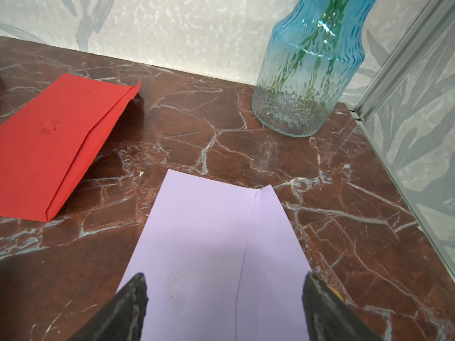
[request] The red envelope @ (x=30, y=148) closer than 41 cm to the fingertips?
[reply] Yes
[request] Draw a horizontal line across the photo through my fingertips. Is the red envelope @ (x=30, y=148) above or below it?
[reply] Above
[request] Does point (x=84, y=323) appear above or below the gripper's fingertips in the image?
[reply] Below
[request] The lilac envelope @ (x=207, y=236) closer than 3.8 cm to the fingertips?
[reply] No
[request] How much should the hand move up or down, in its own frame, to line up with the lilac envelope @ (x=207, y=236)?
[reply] 4.8 cm down
